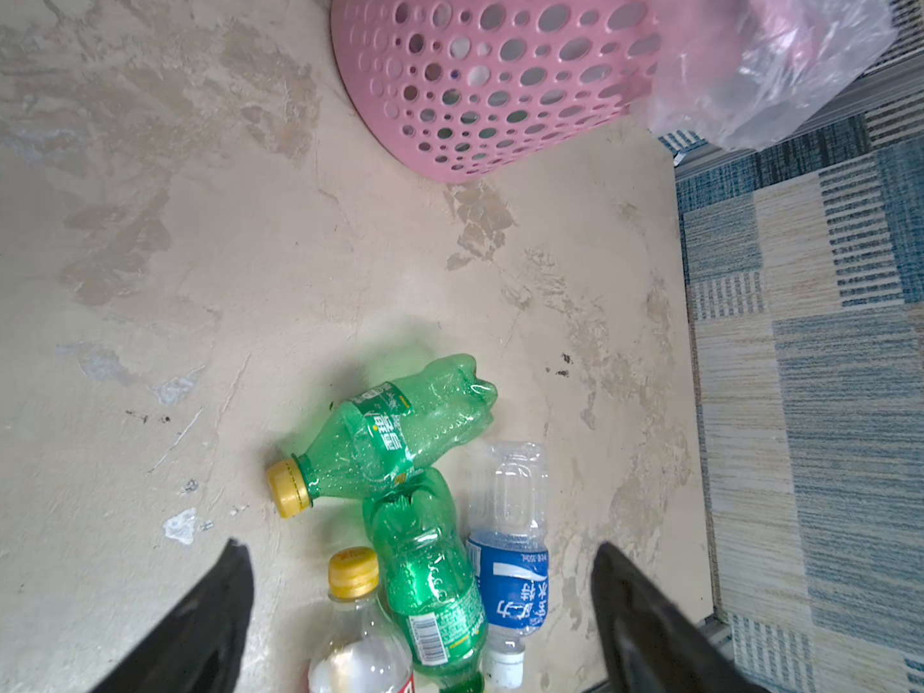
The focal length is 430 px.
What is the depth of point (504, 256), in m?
0.444
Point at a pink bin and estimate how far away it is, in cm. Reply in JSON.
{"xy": [499, 44], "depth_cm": 24.3}
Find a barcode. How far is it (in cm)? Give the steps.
Location: (430, 652)
Edges: (420, 616), (435, 665)
Size in the image = √((435 - 420)² + (665 - 616)²) = 51 px
Real size ≈ 3.1 cm
Depth = focal length × real size / size in the image = 430 × 3.1 / 51 = 26.1 cm
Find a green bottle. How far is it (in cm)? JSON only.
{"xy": [430, 587], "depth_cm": 26.6}
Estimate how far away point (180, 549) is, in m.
0.236
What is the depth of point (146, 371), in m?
0.238
